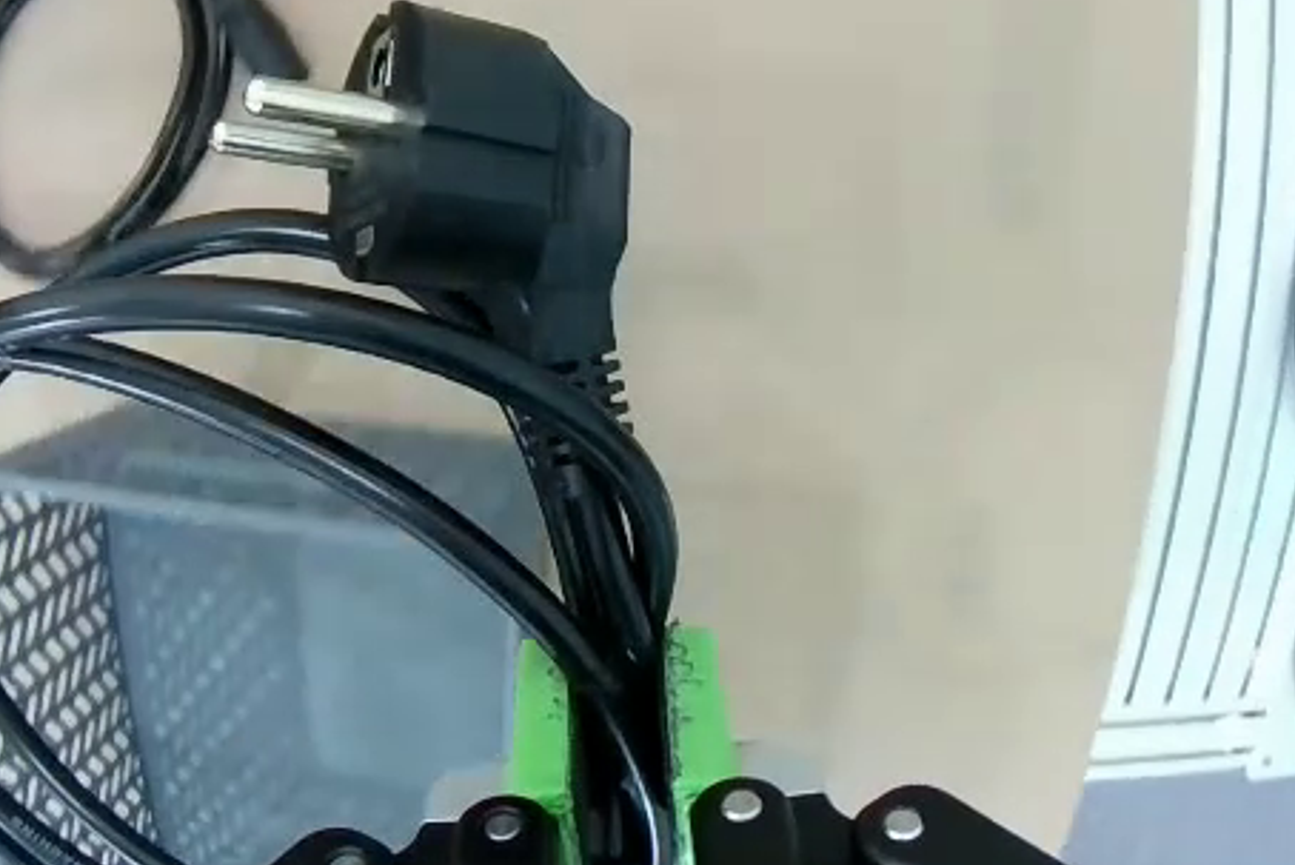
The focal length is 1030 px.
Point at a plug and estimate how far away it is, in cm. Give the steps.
Pixel: (477, 167)
Edge pixels: (398, 286), (512, 30)
Size in pixels = √((512 − 398)² + (286 − 30)²) = 280 px
Actual size ≈ 3.2 cm
Distance from the camera = focal length × actual size / size in pixels = 1030 × 3.2 / 280 = 11.8 cm
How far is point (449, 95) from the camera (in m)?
0.108
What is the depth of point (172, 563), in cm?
42.4
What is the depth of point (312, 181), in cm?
38.3
